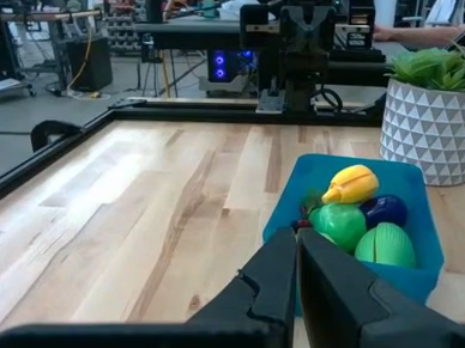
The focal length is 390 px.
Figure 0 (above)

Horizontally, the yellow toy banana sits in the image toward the right.
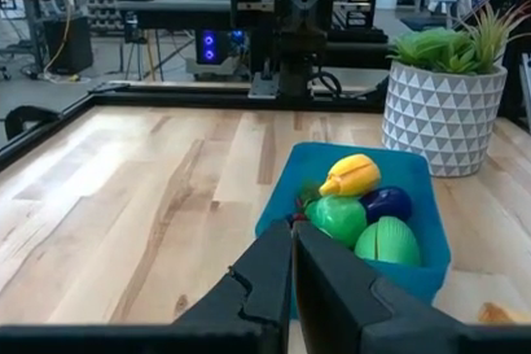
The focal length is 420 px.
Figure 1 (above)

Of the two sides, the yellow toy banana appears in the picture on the right.
